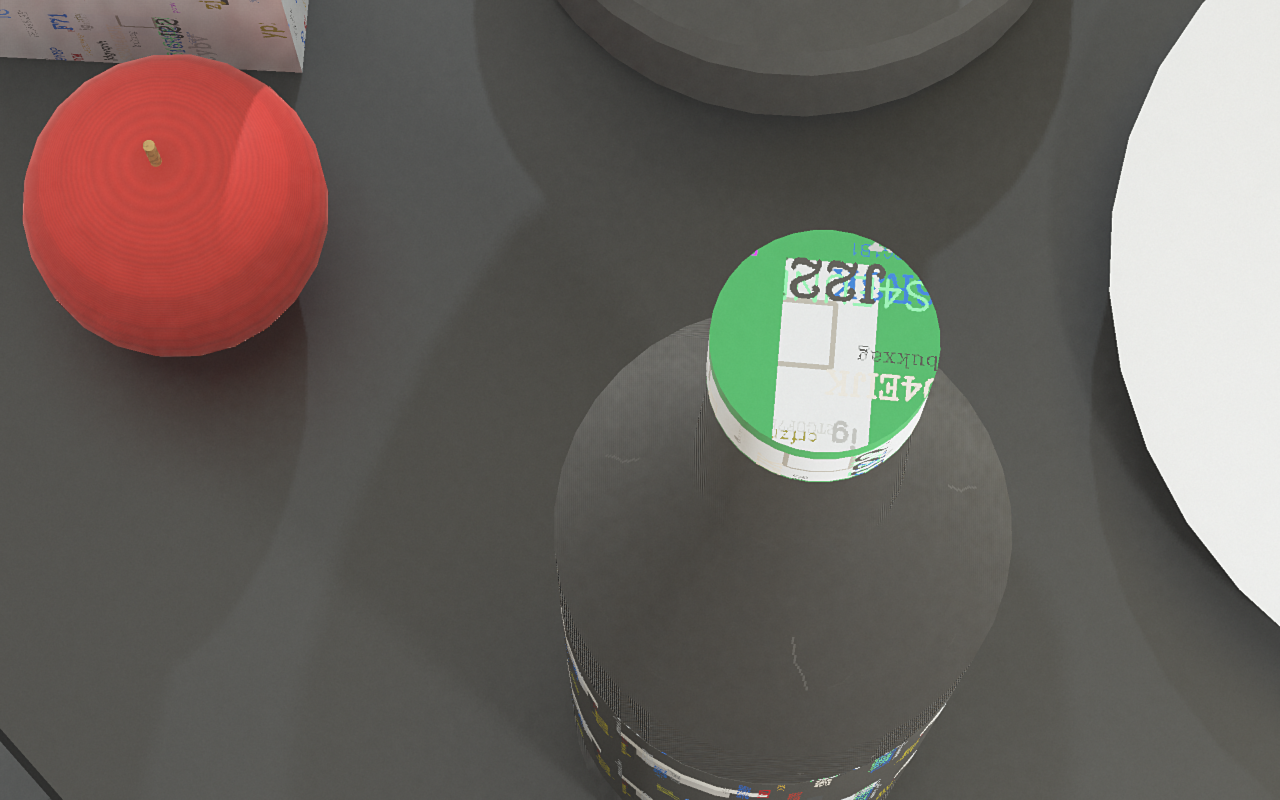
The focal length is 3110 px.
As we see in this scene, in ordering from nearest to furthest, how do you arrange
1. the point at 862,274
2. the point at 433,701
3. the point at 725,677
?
the point at 862,274
the point at 725,677
the point at 433,701

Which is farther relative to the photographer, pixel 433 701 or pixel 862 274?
pixel 433 701

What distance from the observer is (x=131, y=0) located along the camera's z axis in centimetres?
69.2

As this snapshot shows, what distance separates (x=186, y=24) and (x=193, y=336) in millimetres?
77

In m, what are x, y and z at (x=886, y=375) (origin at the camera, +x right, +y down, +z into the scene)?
(0.032, -0.003, 0.402)

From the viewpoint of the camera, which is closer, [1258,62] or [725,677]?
[725,677]

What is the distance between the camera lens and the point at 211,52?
721 millimetres

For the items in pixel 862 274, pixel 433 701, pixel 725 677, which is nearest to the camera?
pixel 862 274

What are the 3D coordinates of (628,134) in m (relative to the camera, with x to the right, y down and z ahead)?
(-0.003, -0.062, 0.728)

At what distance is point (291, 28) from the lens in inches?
27.82

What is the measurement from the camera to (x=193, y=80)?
0.671m

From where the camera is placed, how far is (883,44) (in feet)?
2.286

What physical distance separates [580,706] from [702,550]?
142 mm

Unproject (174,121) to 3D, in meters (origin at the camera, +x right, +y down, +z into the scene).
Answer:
(-0.100, -0.060, 0.664)

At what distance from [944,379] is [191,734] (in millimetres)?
244

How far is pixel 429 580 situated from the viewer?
70.1cm

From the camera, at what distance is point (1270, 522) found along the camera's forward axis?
0.689m

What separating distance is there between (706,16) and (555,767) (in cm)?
17.1

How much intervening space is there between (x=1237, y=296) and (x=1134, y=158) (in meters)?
0.040

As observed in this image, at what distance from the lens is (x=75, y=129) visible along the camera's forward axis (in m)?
0.668

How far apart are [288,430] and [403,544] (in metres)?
0.038

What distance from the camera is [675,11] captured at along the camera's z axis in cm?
69.8

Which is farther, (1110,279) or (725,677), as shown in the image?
(1110,279)
